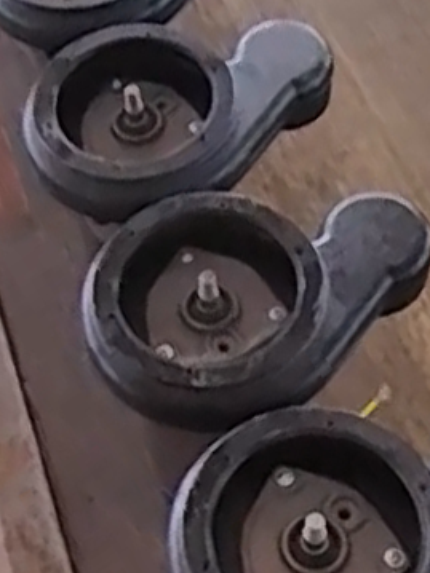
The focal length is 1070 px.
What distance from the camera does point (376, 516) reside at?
18.28 inches

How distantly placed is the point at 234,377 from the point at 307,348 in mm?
37

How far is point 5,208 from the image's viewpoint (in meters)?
0.76

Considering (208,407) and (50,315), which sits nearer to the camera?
(208,407)

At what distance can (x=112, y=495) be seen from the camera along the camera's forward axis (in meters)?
0.64

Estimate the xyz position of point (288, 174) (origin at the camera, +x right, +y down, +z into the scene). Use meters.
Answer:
(0.055, -0.084, 0.804)

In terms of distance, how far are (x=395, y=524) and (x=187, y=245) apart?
0.17m

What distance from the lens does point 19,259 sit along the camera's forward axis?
2.432ft

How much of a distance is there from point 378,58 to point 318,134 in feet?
0.31

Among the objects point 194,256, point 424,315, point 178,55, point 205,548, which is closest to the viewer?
point 205,548

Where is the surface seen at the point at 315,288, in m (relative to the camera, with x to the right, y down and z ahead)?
(0.047, 0.001, 0.502)

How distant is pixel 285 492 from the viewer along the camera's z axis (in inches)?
18.62

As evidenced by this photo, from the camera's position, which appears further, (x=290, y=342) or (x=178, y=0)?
(x=178, y=0)

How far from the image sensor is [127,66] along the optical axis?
600 mm

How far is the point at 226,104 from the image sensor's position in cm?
56.8

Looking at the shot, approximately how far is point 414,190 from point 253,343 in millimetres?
329

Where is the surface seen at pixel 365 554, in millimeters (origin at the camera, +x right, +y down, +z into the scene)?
(63, 114, 453)

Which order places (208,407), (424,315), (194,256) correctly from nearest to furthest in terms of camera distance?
(208,407), (194,256), (424,315)

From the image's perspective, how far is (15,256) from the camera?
0.74 meters

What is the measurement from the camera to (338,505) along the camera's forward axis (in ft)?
1.53

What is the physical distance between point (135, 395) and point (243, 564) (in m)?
0.09

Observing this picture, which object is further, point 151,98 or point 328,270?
point 151,98

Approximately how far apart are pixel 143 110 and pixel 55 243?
0.18 metres
